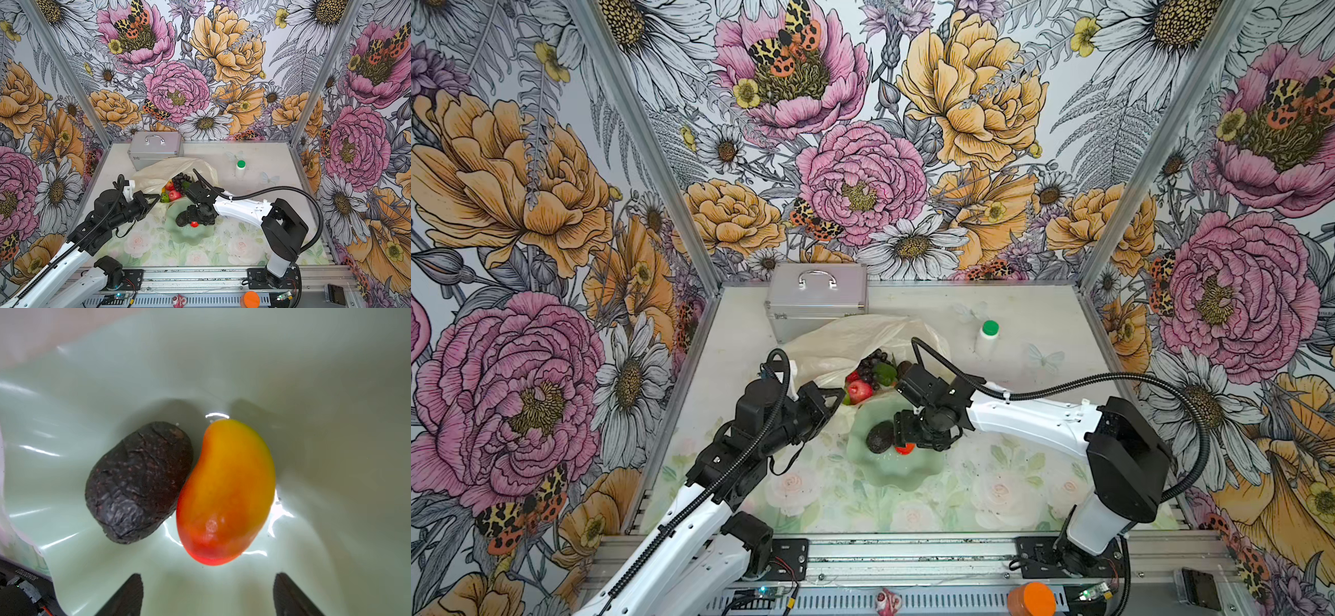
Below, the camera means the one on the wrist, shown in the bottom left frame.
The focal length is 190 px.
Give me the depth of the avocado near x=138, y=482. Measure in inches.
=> about 4.0 in
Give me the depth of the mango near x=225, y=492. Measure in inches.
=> about 3.6 in
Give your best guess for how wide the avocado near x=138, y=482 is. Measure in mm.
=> about 70 mm
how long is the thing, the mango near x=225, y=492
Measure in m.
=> about 0.074 m
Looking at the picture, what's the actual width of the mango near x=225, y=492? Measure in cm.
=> about 4.7 cm
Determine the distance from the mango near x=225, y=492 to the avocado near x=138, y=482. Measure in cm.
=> about 4.7 cm
